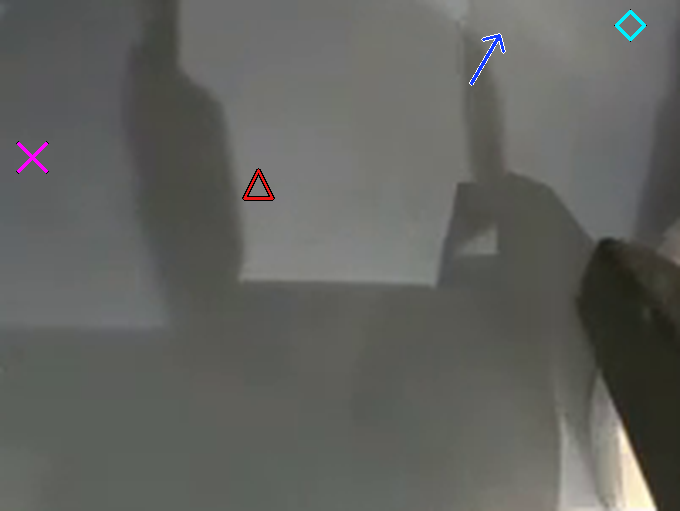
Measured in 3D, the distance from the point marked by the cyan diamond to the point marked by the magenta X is 9 cm.
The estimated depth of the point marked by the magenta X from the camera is 16 cm.
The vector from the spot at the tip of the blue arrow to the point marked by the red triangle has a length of 4 cm.
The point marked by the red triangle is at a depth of 17 cm.
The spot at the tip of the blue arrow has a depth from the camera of 18 cm.
